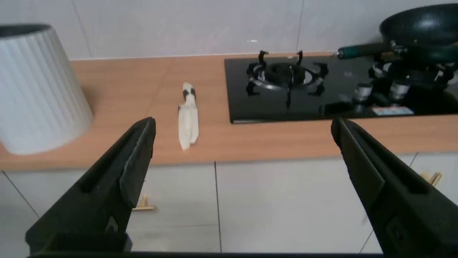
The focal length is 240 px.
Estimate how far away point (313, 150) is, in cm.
44.5
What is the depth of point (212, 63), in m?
0.791
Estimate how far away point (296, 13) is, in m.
0.882
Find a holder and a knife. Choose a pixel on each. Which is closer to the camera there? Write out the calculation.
Holder: at (39, 90), depth ≈ 39.5 cm
Knife: at (187, 123), depth ≈ 48.3 cm
Compare the depths: 39.5 < 48.3
Closer to the camera: holder
